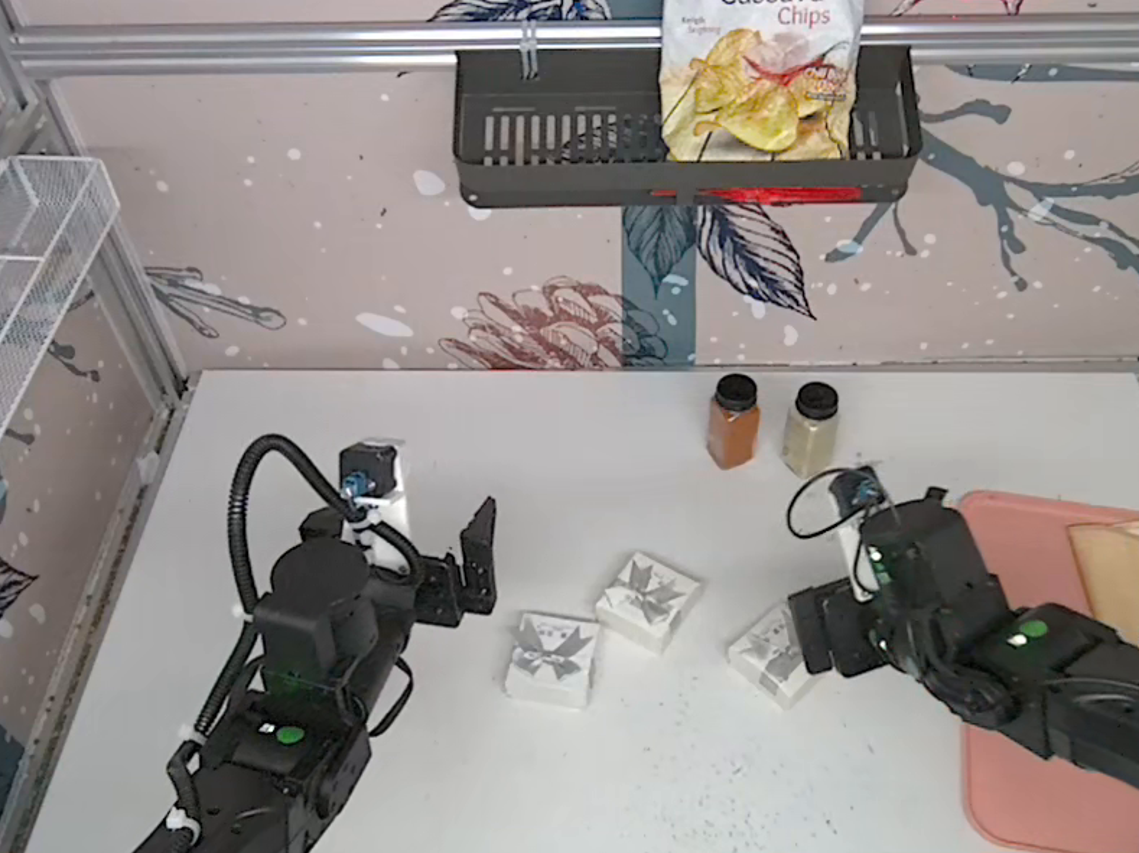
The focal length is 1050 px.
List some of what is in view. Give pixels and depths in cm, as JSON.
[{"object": "orange spice jar", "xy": [732, 417], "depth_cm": 107.8}]
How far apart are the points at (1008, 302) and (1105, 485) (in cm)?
23.7
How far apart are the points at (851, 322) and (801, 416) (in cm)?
20.6
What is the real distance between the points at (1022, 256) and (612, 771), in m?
0.716
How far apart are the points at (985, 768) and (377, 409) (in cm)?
75.2
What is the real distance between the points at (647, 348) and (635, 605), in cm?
38.0
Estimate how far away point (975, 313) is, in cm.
122.2
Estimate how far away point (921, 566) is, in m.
0.652
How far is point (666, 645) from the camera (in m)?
0.990
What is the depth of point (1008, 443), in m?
1.159
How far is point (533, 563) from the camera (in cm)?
107.8
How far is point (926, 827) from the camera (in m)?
0.890
